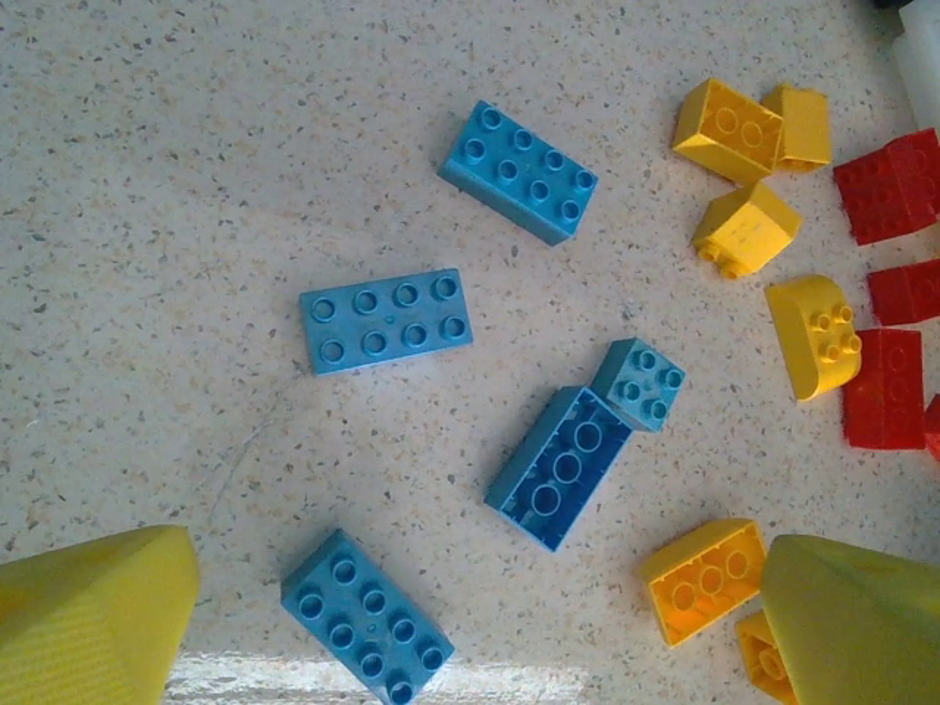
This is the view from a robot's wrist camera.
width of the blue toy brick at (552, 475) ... 3.6cm.
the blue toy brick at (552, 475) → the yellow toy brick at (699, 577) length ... 8.8cm.
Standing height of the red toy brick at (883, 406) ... 2.4cm.
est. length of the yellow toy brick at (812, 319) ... 5.9cm.
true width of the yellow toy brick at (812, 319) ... 3.6cm.
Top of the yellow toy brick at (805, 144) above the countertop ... 1.6cm.
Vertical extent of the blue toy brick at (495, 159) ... 2.4cm.
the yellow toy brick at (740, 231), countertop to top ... 3.2cm.
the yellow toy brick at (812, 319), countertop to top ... 2.3cm.
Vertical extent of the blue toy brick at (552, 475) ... 2.4cm.
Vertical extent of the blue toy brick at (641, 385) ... 2.4cm.
